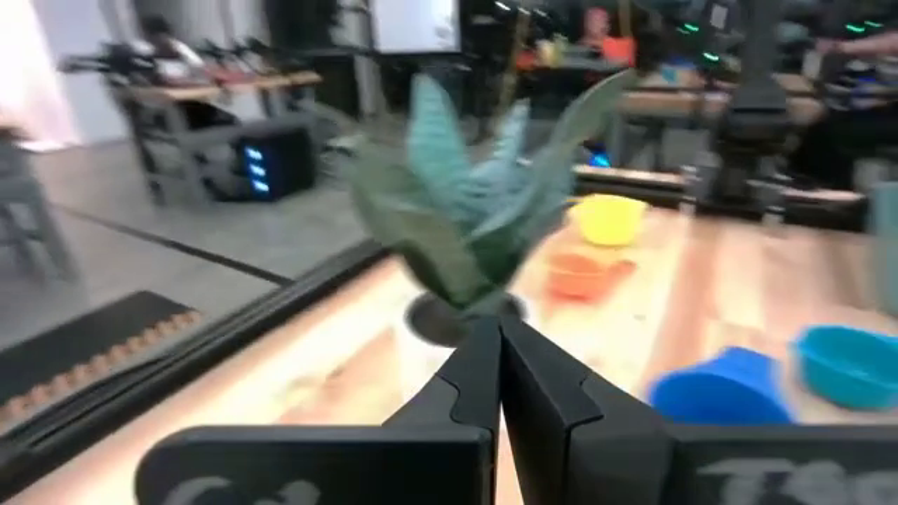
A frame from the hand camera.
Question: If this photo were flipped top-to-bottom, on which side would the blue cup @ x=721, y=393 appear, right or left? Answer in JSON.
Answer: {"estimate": "right"}

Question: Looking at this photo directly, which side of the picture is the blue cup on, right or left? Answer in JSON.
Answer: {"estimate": "right"}

